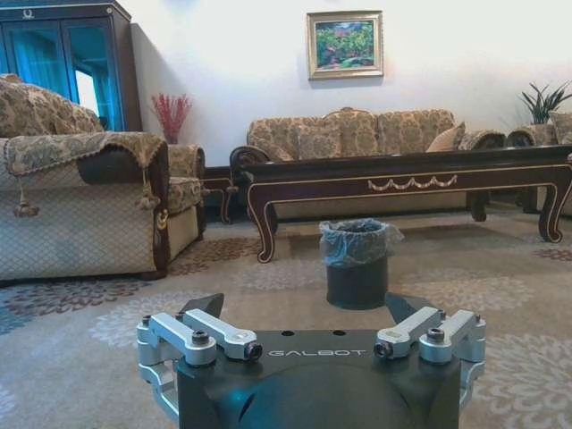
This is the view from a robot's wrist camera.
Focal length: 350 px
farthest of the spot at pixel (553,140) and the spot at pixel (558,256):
spot at pixel (553,140)
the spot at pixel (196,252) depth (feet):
7.1
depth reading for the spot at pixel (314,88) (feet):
12.3
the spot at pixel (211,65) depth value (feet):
12.1
